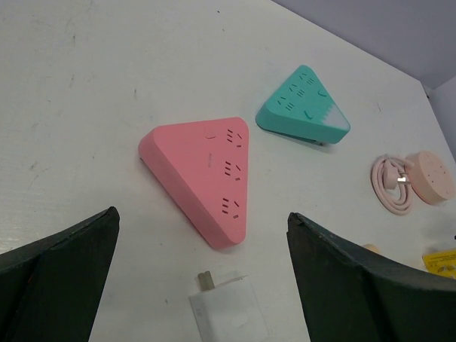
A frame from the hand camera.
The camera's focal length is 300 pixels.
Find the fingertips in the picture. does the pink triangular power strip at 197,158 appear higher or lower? higher
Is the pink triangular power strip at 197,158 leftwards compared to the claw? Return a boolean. true
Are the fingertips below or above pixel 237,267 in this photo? above
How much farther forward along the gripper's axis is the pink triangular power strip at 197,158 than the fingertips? about 116 mm
